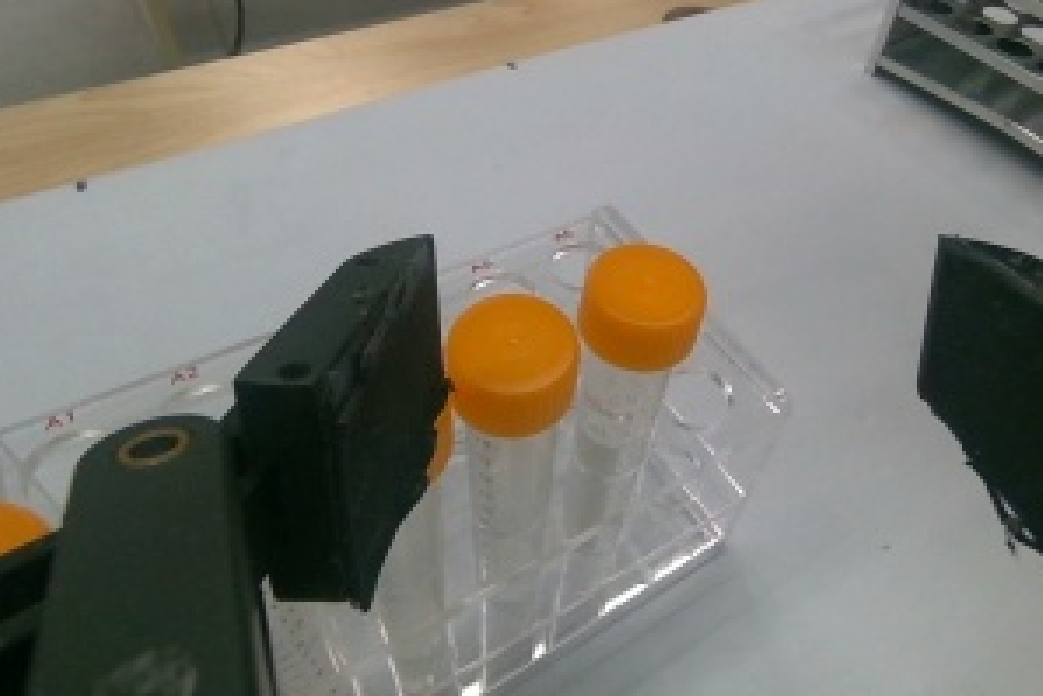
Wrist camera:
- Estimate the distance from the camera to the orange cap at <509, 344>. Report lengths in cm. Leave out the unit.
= 11.7
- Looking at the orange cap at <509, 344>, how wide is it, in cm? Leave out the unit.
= 1.9
